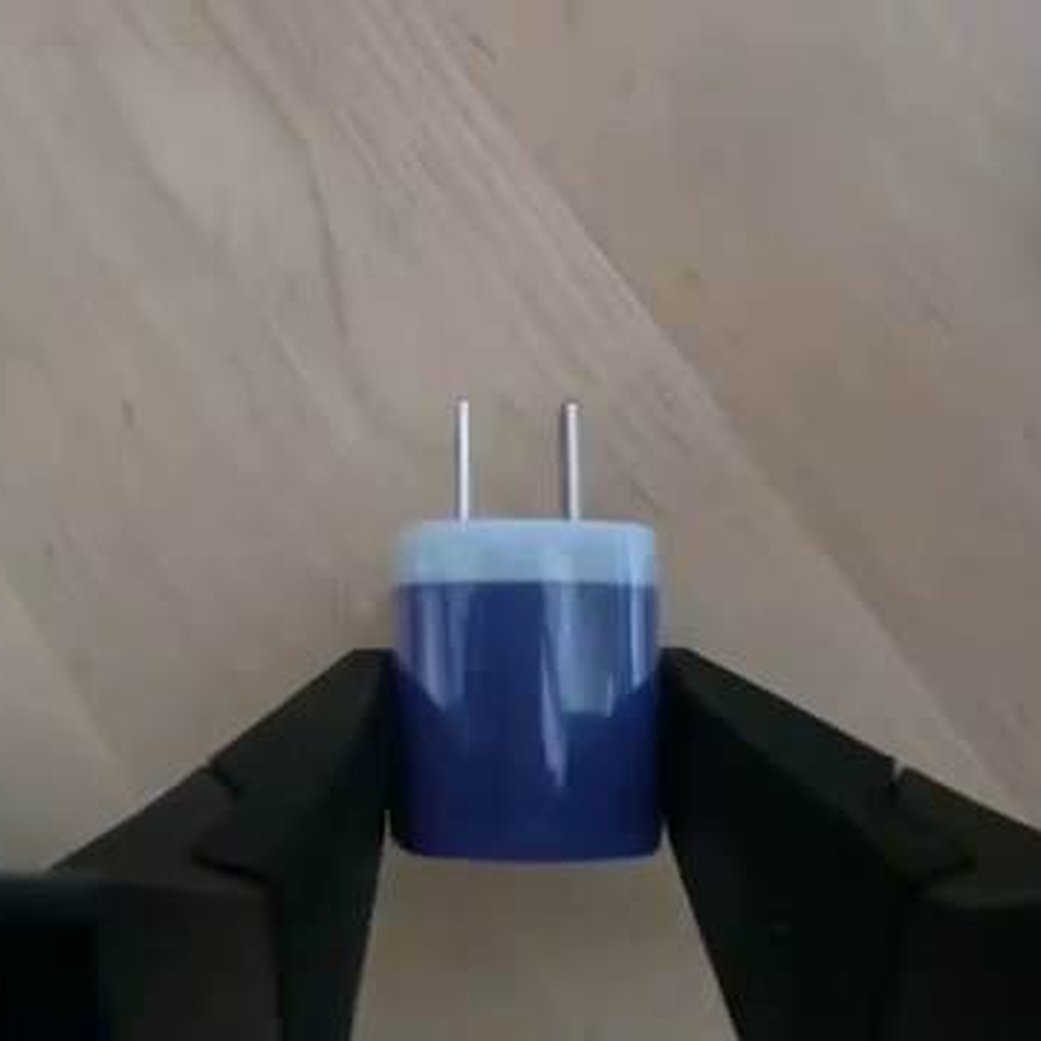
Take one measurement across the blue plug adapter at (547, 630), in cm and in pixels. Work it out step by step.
Actual span: about 2.7 cm
Opposite edges: (400, 630), (657, 630)
Span in pixels = 657 - 400 = 257 px
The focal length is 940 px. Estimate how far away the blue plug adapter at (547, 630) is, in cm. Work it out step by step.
Distance from the camera = focal length * actual span / span in pixels = 940 * 2.7 / 257 = 9.9 cm
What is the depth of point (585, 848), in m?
0.092
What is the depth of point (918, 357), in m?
0.136
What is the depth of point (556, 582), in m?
0.094
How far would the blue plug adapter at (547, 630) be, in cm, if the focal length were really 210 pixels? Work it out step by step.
Distance from the camera = focal length * actual span / span in pixels = 210 * 2.7 / 257 = 2.2 cm
